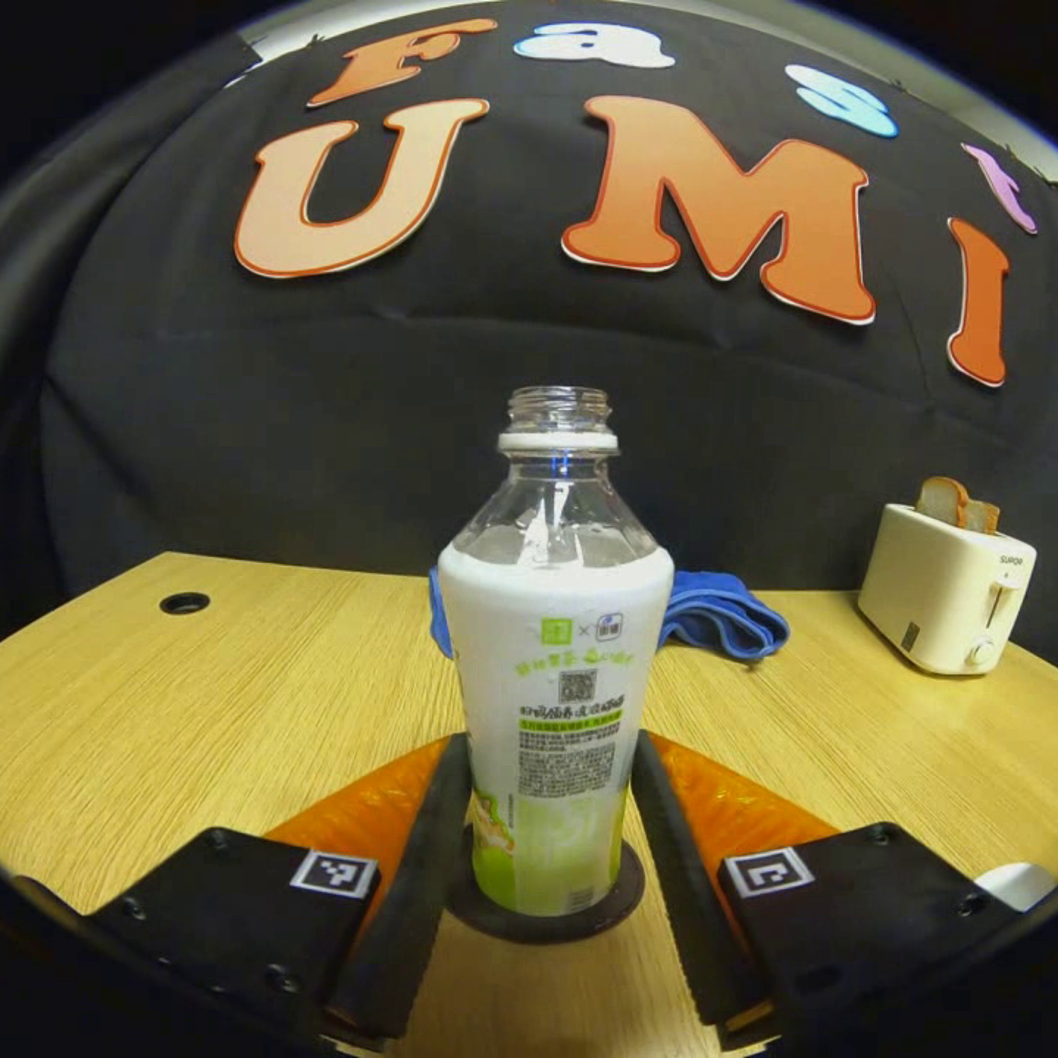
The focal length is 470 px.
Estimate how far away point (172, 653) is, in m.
0.29
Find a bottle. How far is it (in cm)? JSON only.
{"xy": [551, 567], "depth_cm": 9.2}
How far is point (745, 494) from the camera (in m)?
0.48
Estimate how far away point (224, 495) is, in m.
0.47
